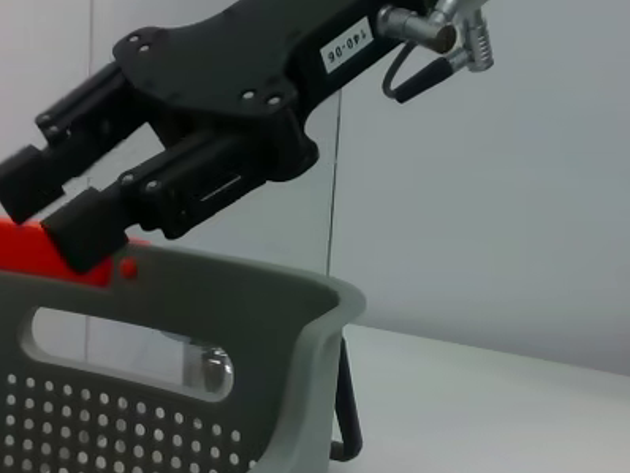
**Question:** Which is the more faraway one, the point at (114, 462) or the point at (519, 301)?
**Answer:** point at (519, 301)

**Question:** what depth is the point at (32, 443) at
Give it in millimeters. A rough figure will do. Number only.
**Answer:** 454

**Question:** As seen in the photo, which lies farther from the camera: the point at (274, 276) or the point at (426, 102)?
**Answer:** point at (426, 102)

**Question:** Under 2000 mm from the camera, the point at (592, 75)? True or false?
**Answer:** True

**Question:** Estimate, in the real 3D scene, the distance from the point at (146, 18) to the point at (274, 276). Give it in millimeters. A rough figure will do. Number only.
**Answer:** 338

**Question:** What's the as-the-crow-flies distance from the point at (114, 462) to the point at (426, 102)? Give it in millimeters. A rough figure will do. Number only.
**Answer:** 587

